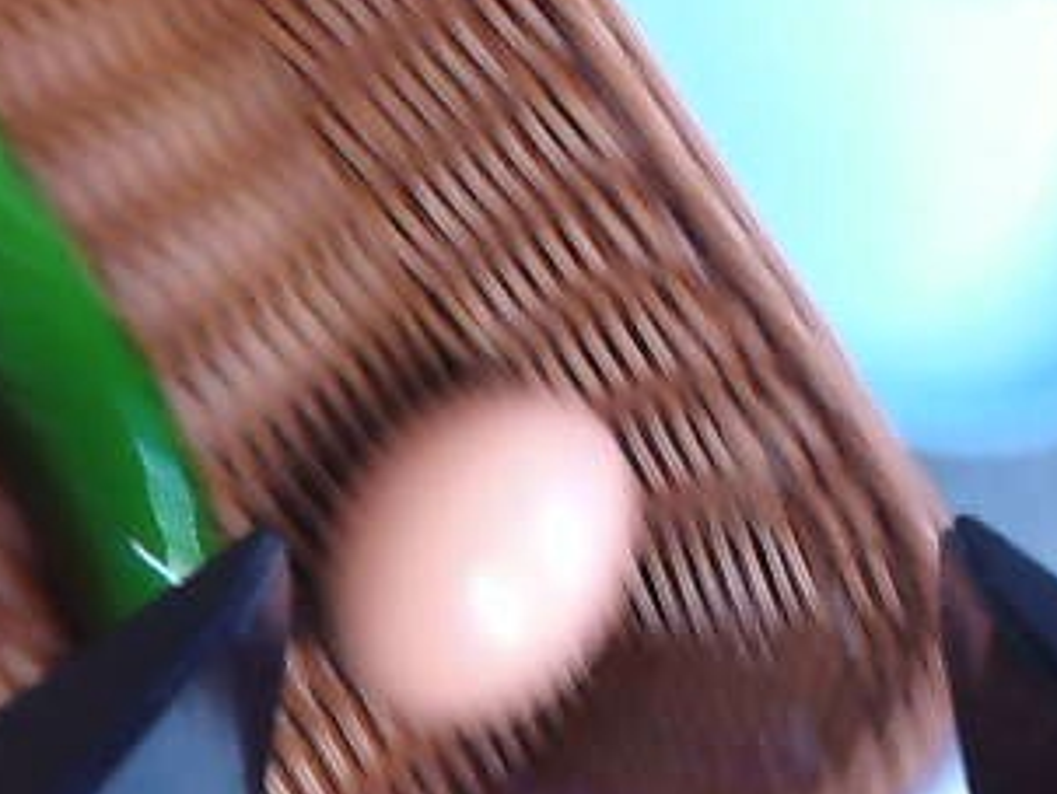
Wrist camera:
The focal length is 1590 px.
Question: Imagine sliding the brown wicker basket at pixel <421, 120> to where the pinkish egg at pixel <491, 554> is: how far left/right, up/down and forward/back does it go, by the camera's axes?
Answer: 0.016 m to the right / 0.070 m down / 0.038 m back

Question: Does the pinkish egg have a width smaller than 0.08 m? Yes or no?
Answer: yes

